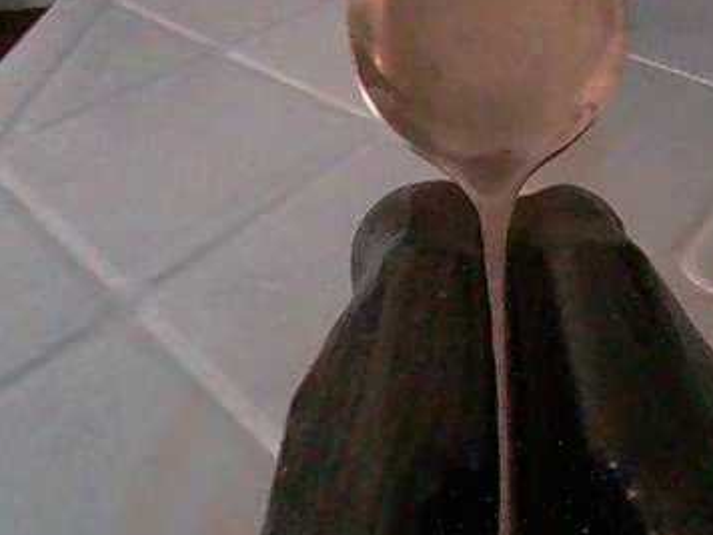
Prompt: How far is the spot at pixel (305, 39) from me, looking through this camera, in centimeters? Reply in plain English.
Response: That's 31.7 cm.

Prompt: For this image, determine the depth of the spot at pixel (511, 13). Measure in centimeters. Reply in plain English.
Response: Maybe 11.0 cm.

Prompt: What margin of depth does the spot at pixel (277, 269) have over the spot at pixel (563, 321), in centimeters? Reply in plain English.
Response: by 13.8 cm

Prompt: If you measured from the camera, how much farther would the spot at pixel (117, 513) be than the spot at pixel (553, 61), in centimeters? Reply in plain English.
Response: The spot at pixel (117, 513) is 4.8 cm farther back.

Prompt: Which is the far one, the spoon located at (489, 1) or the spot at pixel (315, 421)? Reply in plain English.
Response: The spoon located at (489, 1) is more distant.

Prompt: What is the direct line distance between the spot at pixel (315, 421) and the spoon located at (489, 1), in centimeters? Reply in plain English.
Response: My estimate is 7.0 cm.

